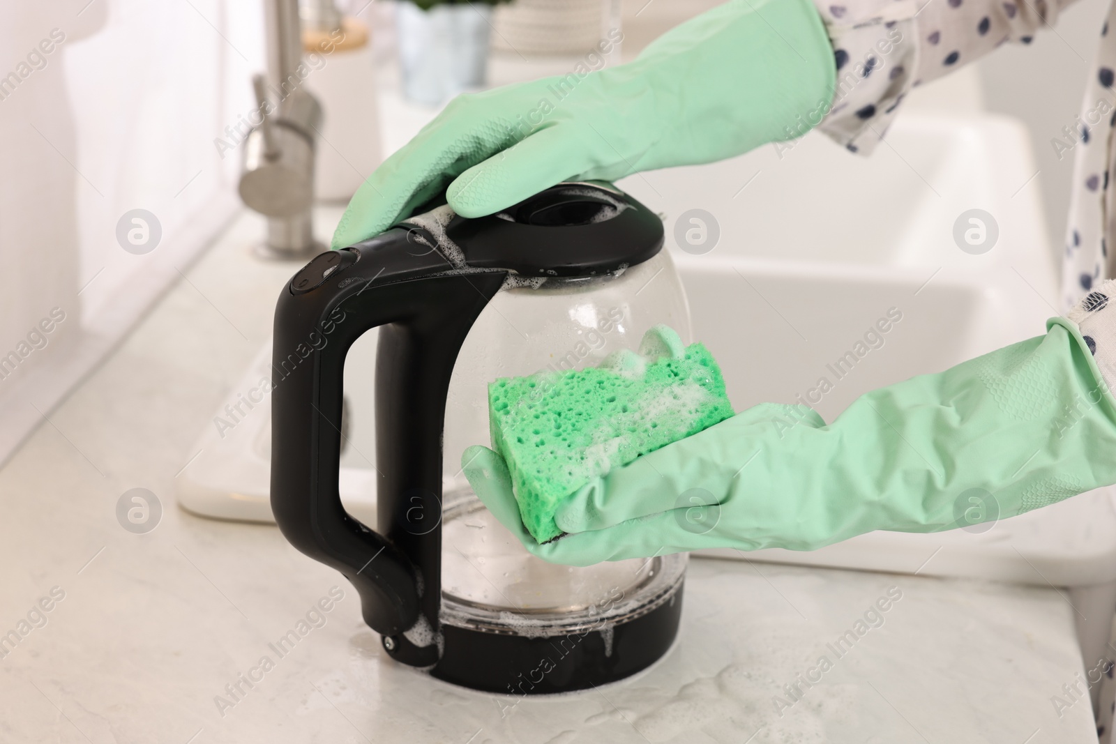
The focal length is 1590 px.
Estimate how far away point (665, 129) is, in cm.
90.5
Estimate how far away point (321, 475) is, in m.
0.717
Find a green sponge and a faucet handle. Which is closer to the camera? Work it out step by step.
Green sponge: pixel (600, 420), depth ≈ 71.4 cm
Faucet handle: pixel (265, 119), depth ≈ 106.2 cm
Comparison: 71.4 < 106.2
Closer to the camera: green sponge
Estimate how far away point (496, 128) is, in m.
0.816
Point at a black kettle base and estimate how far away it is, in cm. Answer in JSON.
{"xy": [557, 655], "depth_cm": 77.8}
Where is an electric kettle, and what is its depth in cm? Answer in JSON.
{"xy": [436, 409], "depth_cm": 73.8}
